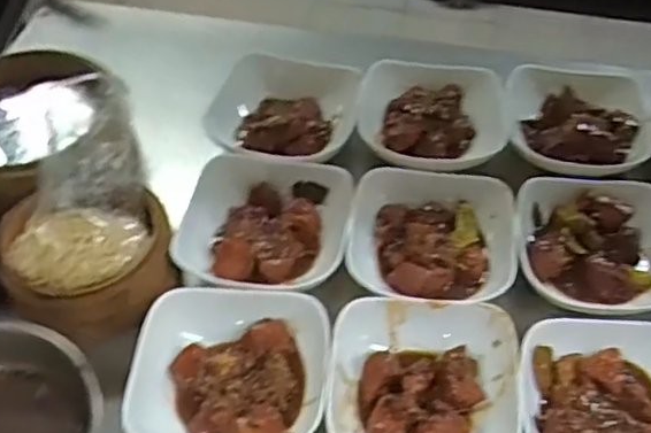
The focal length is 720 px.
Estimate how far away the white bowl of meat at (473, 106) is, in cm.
76.2
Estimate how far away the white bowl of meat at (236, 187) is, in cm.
66.1
